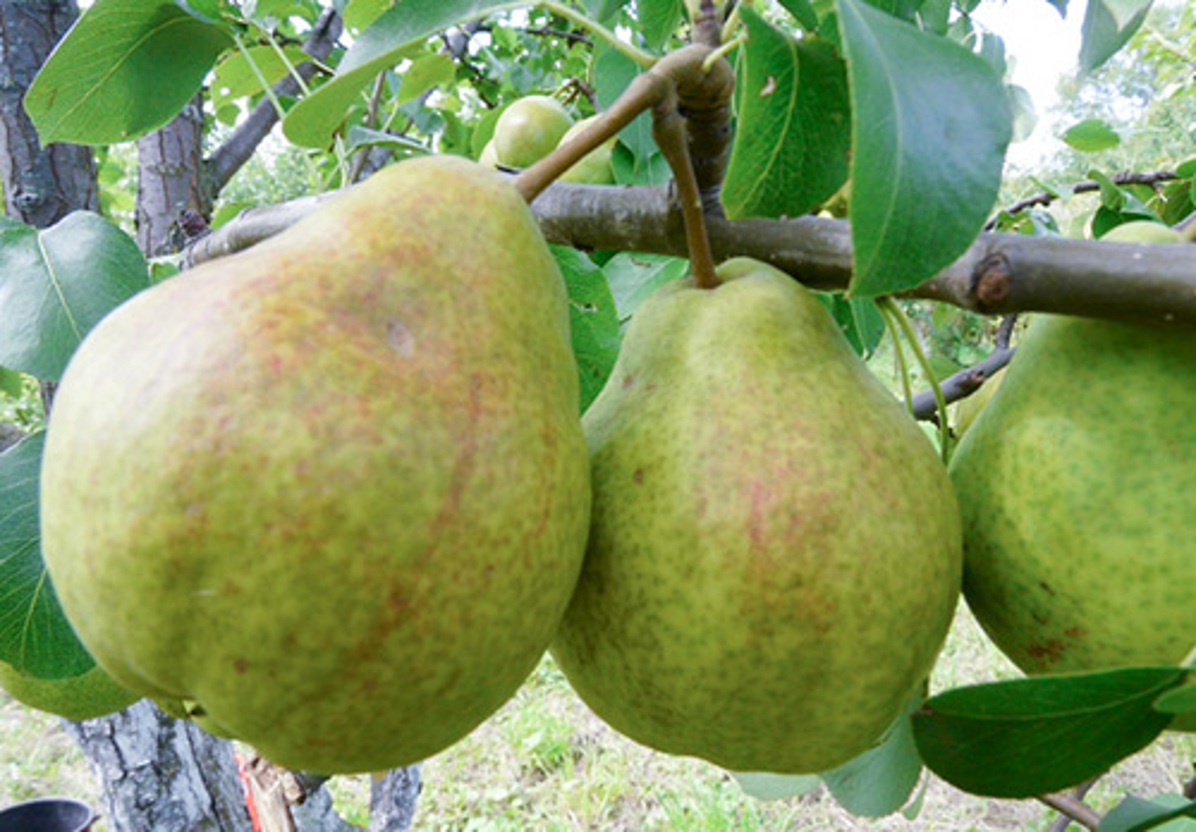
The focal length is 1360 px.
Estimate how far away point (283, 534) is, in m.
0.21
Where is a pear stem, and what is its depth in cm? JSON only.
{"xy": [685, 187], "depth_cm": 26.2}
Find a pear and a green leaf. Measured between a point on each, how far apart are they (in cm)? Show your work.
Pear: at (331, 474), depth ≈ 21.3 cm
Green leaf: at (1041, 730), depth ≈ 23.4 cm
Difference in the image plane ≈ 12.6 cm
Depth difference = 23.4 - 21.3 = 2.1 cm
Total distance = √(difference in the image plane² + depth difference²) = √(12.6² + 2.1²) = 12.8 cm
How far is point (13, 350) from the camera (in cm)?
30.1
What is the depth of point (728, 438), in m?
0.24
